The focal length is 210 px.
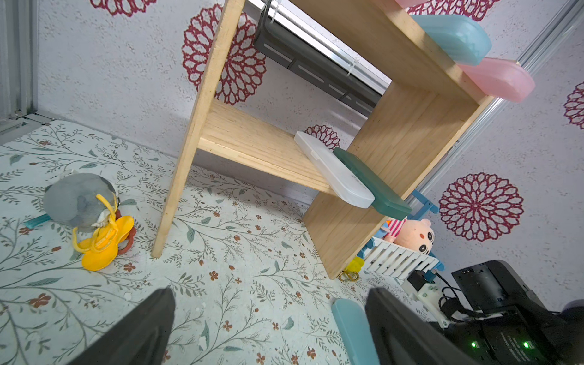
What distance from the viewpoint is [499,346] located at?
31.8 cm

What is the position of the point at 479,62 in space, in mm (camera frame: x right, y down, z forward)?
(223, -134, 269)

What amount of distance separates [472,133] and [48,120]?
1216mm

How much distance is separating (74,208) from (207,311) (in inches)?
9.17

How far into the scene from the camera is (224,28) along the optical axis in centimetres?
19.9

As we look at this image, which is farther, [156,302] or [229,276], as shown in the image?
[229,276]

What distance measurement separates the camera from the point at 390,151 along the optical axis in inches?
18.64

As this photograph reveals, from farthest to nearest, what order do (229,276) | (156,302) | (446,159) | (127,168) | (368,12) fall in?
(446,159) > (127,168) > (229,276) > (368,12) > (156,302)

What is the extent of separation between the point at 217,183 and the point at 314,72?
0.35m

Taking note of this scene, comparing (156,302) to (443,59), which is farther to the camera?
(443,59)

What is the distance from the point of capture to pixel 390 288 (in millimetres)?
593

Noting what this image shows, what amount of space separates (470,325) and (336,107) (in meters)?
0.54

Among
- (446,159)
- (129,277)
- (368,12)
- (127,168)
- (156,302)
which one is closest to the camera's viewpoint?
(156,302)

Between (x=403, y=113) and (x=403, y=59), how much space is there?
152mm

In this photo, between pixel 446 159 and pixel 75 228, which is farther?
pixel 446 159

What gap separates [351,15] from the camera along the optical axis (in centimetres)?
28.8

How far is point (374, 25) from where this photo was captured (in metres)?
0.28

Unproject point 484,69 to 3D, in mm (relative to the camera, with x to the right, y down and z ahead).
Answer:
(243, -134, 286)

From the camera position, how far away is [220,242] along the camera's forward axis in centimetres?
41.6

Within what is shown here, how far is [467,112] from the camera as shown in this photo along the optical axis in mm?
361

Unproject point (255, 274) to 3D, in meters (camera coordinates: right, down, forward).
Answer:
(-0.071, 0.165, 0.403)

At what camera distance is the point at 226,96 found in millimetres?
572

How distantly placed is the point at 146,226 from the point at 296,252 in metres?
0.32
